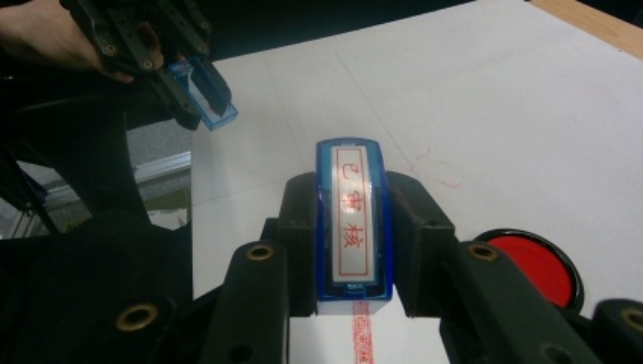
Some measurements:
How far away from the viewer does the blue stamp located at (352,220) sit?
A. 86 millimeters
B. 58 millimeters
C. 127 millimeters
A
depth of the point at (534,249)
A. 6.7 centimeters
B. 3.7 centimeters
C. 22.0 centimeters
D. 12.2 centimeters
C
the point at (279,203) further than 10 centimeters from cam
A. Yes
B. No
A
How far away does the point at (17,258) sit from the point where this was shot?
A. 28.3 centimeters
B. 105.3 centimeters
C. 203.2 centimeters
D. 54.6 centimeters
A
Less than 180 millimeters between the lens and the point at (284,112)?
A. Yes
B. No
B
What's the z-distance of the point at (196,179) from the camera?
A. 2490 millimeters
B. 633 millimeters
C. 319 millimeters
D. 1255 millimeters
C
